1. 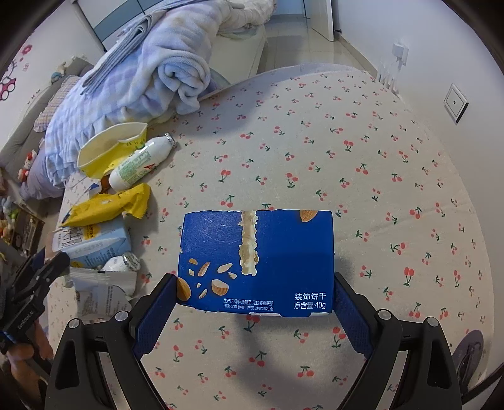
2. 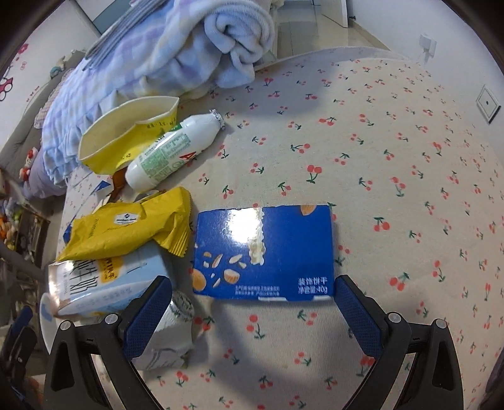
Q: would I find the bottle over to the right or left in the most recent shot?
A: Left
